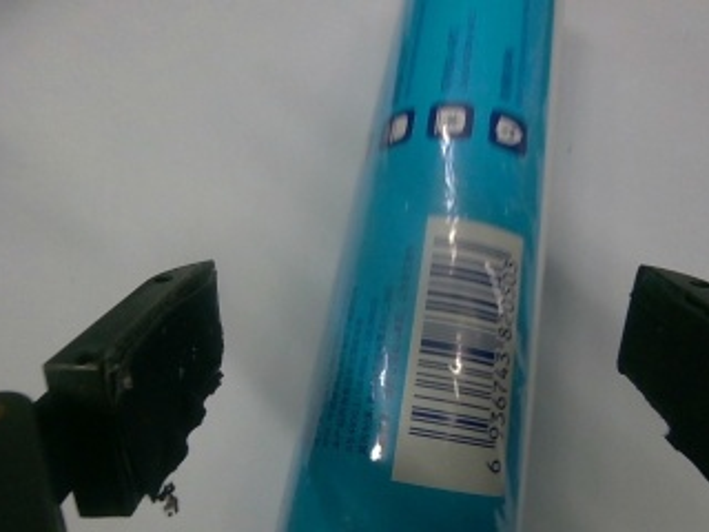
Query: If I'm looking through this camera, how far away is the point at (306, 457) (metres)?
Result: approx. 0.110 metres
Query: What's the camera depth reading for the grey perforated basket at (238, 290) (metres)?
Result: I can't answer that: there isn't a grey perforated basket in the photo.
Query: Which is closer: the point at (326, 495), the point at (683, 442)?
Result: the point at (683, 442)
